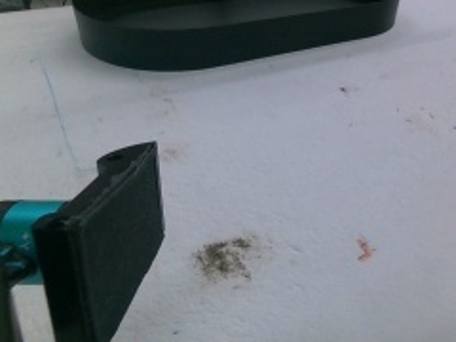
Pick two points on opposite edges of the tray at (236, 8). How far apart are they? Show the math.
True size ≈ 26.0 cm
Edges: (78, 27), (398, 2)
Size in pixels = sqrt((398 - 78)^2 + (27 - 2)^2) = 321 px
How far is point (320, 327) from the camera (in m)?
0.139
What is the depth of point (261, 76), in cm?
28.9
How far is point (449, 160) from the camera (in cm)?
22.0
